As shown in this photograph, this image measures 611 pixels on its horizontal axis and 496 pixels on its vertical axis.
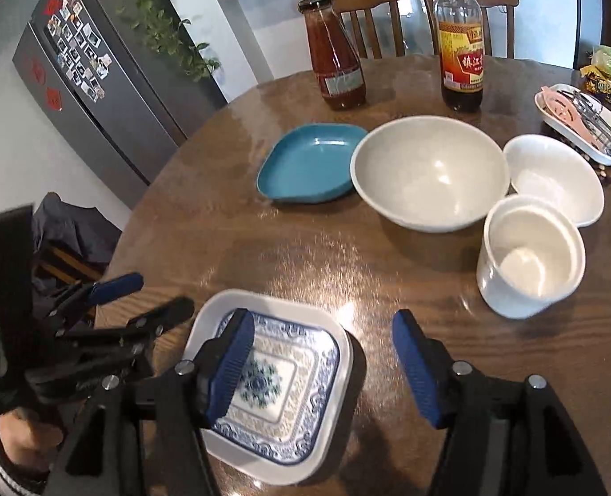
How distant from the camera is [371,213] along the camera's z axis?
0.879 ft

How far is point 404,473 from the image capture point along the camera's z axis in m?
0.137

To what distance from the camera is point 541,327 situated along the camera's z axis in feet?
0.495

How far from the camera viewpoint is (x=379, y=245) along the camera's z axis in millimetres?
246

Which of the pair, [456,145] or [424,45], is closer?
[456,145]

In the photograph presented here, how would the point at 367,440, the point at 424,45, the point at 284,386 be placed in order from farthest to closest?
the point at 424,45
the point at 284,386
the point at 367,440

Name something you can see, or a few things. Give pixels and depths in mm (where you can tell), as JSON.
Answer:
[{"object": "blue square plate", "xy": [309, 163], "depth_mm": 333}, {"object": "fridge", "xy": [103, 79]}, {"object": "dark vinegar bottle", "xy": [461, 39], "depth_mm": 213}, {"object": "large white bowl", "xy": [432, 172], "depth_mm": 253}, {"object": "small white bowl", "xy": [552, 176], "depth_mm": 193}, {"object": "red sauce jar", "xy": [336, 57], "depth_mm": 316}]

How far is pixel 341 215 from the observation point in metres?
0.279

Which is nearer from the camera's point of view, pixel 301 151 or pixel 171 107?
pixel 301 151

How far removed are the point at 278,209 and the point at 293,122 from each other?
0.631 feet

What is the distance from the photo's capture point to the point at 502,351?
0.517 feet

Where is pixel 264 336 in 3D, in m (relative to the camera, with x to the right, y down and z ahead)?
(-0.037, 0.078, 0.229)

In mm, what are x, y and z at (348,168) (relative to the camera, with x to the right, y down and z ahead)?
(49, -92, 305)

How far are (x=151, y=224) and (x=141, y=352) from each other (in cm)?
35.2

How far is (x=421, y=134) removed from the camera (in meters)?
0.245

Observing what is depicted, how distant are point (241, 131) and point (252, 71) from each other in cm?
97.7

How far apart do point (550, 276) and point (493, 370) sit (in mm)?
87

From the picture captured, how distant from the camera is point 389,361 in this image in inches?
7.44
